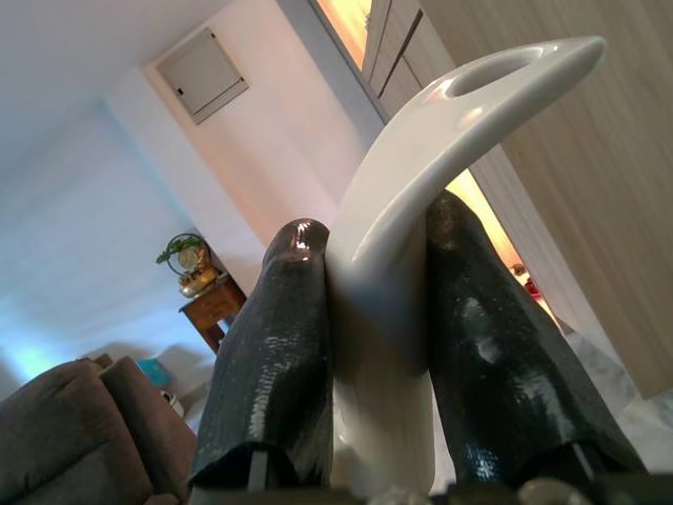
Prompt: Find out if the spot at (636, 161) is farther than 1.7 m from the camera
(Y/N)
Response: N

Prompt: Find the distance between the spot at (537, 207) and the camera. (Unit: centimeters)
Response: 95.8 cm

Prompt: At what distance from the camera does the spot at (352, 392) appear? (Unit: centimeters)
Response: 8.3 cm

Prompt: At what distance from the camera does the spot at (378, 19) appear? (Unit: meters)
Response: 1.255 m

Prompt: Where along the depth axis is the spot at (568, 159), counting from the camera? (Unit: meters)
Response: 0.921 m

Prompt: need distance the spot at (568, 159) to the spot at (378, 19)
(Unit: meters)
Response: 0.704 m

